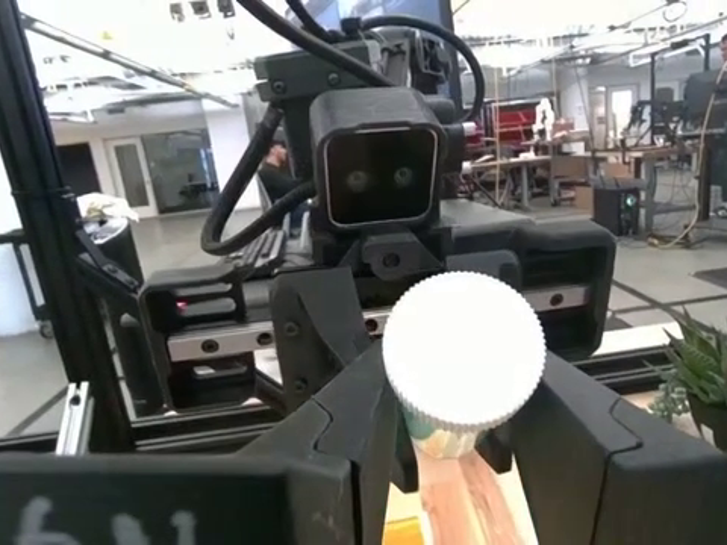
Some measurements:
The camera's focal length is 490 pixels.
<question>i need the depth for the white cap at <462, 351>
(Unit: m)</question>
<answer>Maybe 0.08 m.</answer>
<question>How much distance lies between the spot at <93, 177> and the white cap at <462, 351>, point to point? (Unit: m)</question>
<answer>Best guess: 5.13 m.</answer>
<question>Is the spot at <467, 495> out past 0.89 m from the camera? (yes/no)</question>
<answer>no</answer>
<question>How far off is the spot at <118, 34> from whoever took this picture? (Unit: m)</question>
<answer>It's roughly 4.31 m from the lens.</answer>
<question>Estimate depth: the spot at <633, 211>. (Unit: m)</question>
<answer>It's about 4.37 m away.</answer>
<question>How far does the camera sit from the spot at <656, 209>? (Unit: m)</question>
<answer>Roughly 4.36 m from the viewpoint.</answer>
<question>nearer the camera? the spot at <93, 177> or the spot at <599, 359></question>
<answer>The spot at <599, 359>, it seems.</answer>
